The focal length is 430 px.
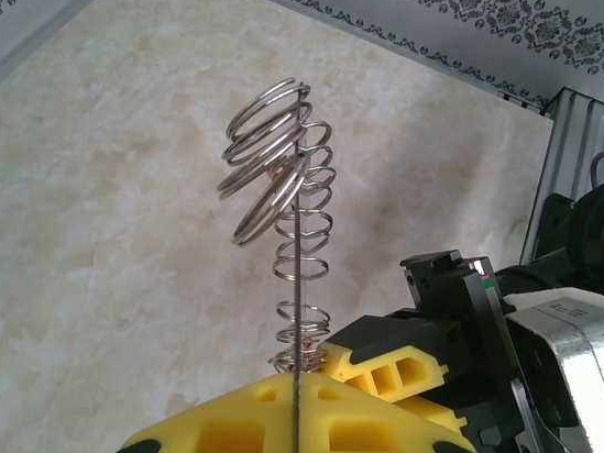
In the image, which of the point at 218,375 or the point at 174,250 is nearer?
the point at 218,375

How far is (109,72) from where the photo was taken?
1.946ft

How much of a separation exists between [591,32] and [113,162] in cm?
66.7

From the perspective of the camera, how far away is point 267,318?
46.4cm

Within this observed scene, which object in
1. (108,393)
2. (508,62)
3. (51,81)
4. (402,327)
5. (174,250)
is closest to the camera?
(402,327)

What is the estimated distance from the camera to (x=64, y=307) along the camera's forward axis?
44.2 cm

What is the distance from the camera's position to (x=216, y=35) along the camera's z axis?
64.9 cm

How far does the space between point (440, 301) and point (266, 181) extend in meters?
0.373

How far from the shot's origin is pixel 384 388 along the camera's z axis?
17.5 centimetres

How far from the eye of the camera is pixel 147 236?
0.489m

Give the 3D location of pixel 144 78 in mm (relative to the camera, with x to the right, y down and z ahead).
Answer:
(-217, -204, 595)

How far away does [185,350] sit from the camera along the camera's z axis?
438 millimetres

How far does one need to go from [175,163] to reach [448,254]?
41.4cm

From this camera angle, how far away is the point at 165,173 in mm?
531

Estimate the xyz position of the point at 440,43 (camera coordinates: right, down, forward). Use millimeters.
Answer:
(228, -301, 719)

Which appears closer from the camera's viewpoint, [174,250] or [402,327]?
[402,327]

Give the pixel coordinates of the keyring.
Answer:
(296, 244)

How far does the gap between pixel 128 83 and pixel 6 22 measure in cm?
18.3
